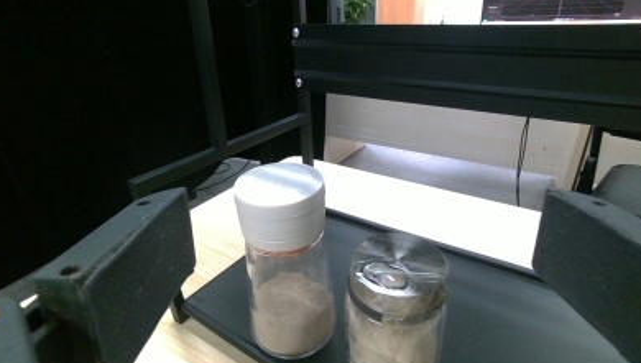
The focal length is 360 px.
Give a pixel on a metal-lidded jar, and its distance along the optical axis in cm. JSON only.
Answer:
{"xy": [396, 307], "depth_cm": 20.4}

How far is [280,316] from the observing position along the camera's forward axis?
0.847 feet

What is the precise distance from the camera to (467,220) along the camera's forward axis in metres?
0.464

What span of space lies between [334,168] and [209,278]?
12.62 inches

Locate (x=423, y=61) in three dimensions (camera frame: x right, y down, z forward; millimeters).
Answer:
(90, -106, 311)

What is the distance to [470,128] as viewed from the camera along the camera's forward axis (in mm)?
1538

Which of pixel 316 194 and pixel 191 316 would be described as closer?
pixel 316 194

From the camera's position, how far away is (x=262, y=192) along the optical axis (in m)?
0.233

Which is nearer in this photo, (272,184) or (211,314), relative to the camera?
(272,184)

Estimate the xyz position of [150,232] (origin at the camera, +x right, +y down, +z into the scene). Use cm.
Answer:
(-3.6, 1.1, 7.5)

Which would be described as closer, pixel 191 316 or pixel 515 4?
pixel 191 316

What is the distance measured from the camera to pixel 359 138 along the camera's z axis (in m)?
1.875

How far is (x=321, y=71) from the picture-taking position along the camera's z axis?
1.242ft

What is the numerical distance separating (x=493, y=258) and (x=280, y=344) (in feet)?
0.770

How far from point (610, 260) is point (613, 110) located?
241 mm

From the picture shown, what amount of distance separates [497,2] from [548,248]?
6.264 feet

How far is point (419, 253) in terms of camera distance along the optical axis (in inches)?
8.62

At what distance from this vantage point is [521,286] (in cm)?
33.7
